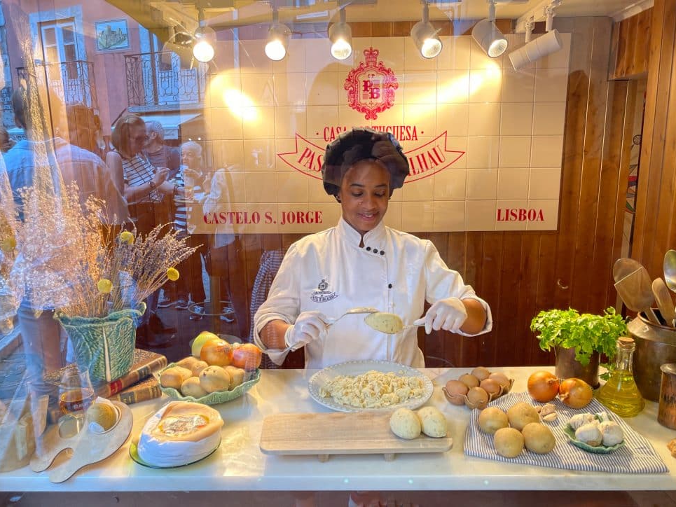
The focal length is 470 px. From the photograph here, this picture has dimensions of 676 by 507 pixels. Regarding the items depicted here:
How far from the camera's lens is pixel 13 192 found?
999 millimetres

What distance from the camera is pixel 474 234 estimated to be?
2072 millimetres

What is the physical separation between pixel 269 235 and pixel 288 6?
0.91 metres

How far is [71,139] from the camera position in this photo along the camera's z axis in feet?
4.99

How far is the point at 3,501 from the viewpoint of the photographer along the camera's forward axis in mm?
872

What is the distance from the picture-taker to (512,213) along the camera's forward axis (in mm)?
2034

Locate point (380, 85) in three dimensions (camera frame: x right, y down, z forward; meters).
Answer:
(0.18, -0.70, 1.98)

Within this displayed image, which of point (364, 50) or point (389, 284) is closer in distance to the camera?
point (389, 284)

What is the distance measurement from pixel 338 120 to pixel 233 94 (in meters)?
0.44

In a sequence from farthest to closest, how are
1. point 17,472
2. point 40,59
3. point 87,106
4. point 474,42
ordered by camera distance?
point 474,42, point 87,106, point 40,59, point 17,472

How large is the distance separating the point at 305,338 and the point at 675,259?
3.05 ft

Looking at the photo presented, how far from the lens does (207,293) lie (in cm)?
200

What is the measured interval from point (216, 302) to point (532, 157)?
58.0 inches

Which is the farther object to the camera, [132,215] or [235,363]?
[132,215]

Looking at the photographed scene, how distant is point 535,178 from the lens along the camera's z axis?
1.99 m

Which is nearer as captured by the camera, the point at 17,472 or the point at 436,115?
the point at 17,472

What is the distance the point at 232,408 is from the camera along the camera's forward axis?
1054mm

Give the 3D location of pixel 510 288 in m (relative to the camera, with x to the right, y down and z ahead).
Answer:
(0.75, 0.15, 2.05)

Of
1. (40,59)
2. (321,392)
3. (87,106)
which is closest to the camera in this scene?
(321,392)

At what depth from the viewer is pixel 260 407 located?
1063 millimetres

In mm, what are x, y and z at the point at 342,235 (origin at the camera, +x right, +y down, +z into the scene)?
(16, -58, 1533)

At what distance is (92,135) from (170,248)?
2.05 feet

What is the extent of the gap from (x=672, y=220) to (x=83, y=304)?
164 centimetres
